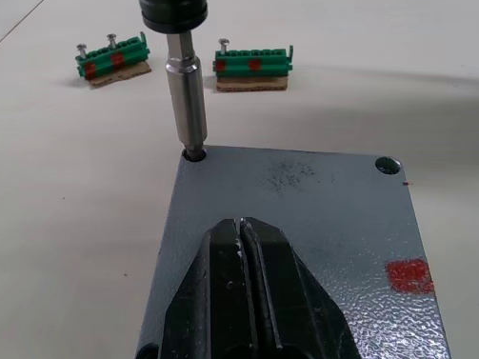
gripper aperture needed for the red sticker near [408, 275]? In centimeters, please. Around 1.1cm
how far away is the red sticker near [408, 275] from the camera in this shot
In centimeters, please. Around 9.7cm
